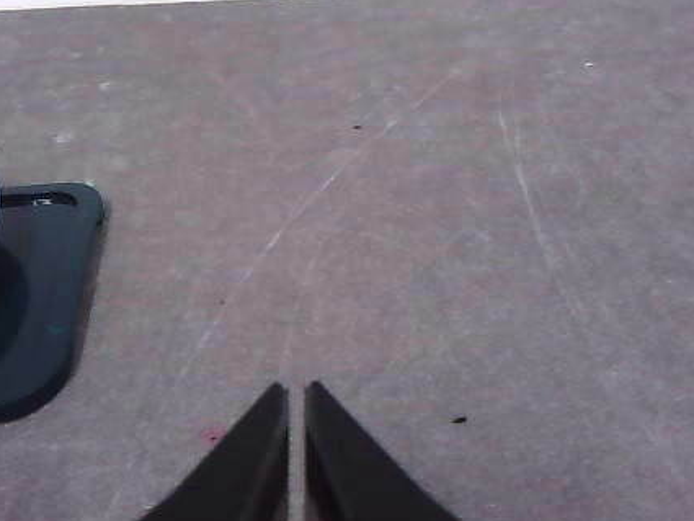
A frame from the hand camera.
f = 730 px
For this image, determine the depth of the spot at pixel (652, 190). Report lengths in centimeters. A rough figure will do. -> 42
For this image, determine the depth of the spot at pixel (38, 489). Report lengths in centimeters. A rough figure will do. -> 25
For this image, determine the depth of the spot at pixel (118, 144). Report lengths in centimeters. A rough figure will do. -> 45
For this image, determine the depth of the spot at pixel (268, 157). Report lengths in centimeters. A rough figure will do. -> 44
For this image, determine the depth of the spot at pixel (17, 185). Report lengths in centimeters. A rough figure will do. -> 41
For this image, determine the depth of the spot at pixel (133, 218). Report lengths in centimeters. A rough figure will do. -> 38
